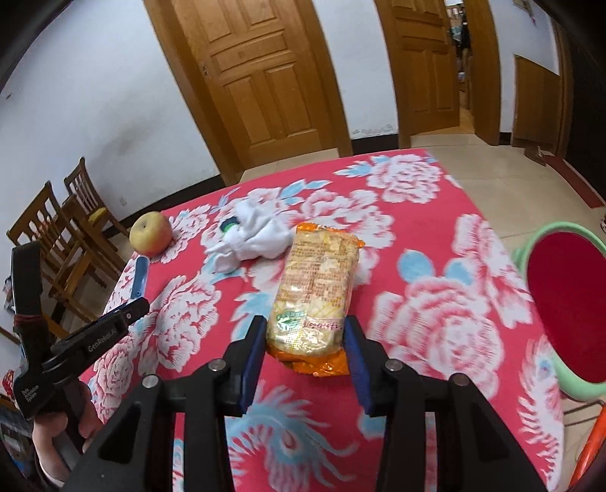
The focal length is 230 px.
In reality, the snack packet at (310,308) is 4 centimeters wide.
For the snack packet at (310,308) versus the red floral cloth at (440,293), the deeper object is the red floral cloth.
